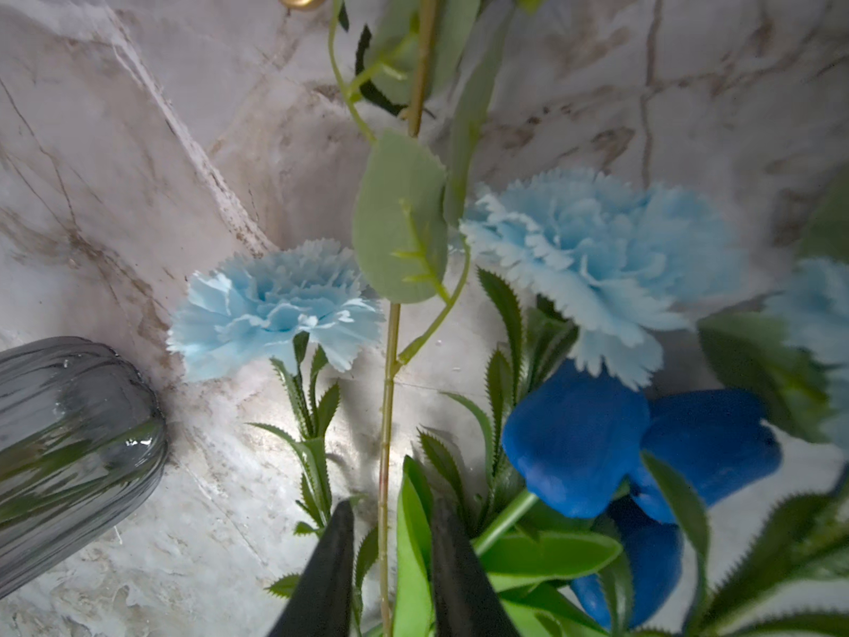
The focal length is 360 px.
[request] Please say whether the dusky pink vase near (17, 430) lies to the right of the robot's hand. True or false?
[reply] false
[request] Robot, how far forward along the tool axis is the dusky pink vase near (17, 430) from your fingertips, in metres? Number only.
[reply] 0.050
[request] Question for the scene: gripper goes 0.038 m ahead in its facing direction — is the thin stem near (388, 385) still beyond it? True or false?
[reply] true
